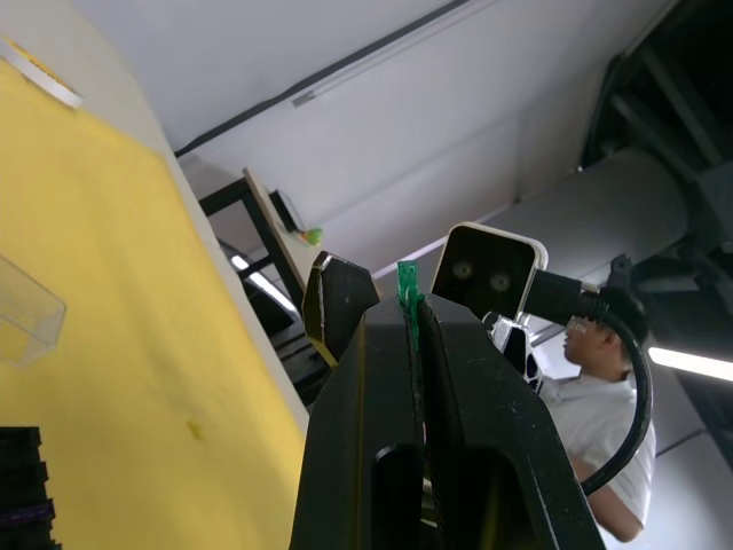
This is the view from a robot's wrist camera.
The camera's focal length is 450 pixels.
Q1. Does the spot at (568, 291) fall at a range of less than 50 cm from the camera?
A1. Yes

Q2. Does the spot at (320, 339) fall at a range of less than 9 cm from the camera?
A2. No

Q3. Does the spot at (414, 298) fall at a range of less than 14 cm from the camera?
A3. Yes

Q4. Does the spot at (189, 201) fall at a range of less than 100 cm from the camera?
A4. Yes

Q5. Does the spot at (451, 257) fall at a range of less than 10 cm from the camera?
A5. No

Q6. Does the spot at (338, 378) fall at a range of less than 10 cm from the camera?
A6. Yes

